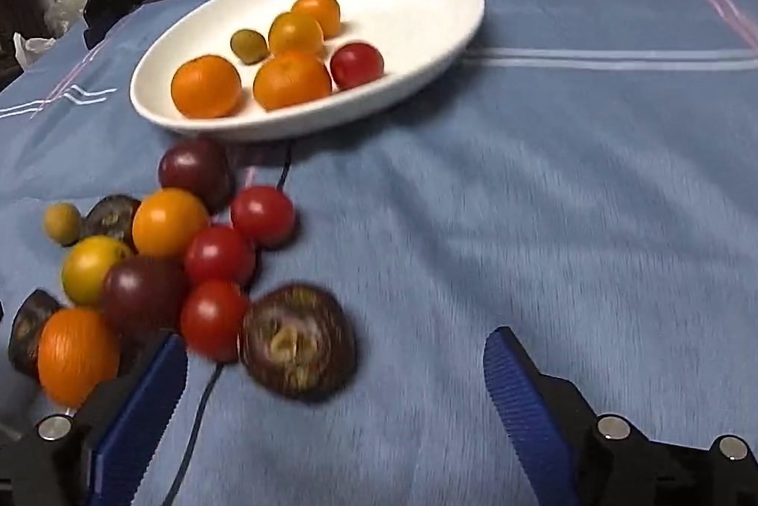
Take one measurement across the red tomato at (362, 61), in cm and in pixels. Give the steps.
Physical span ≈ 3.0 cm
Opposite edges: (330, 72), (381, 55)
Span in the image = √((381 − 330)² + (72 − 55)²) = 54 px
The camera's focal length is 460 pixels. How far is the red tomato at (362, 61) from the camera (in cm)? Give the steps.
Distance = focal length × physical span ÷ span in the image = 460 × 3.0 ÷ 54 = 25.6 cm
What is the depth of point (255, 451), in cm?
14.3
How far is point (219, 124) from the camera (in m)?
0.222
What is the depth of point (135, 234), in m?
0.199
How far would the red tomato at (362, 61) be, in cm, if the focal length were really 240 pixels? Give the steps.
Distance = focal length × physical span ÷ span in the image = 240 × 3.0 ÷ 54 = 13.3 cm
